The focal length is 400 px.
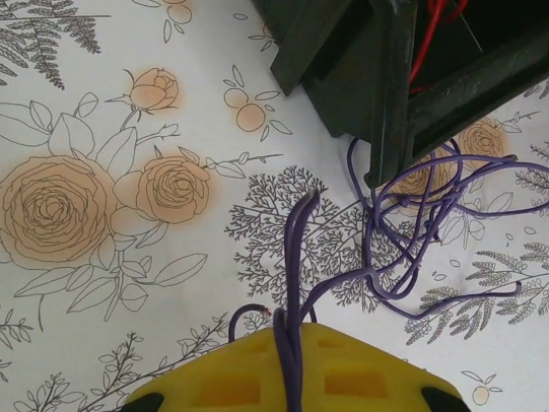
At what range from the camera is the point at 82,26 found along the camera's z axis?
15.2 cm

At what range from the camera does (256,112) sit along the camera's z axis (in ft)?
0.538

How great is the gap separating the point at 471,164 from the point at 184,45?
0.142 meters

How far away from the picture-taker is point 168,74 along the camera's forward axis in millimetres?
157

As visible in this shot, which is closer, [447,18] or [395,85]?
[395,85]

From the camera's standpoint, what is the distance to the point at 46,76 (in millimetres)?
146

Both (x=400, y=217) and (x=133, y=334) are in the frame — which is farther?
(x=400, y=217)

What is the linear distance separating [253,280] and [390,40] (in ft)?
0.318

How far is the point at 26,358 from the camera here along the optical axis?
0.431 ft

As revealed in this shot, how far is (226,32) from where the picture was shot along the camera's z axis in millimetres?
166

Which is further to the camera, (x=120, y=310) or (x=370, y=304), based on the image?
(x=370, y=304)

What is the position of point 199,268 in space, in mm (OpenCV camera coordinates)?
(-28, 23, 149)

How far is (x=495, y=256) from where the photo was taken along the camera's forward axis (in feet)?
0.601

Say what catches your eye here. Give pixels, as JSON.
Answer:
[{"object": "purple cables", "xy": [432, 232]}]

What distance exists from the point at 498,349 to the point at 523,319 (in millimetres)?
20

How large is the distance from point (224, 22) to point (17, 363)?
14.8 cm

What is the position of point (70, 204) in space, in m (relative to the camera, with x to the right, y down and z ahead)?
(-0.073, -0.001, 0.141)

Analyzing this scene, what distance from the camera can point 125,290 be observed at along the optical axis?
142 mm
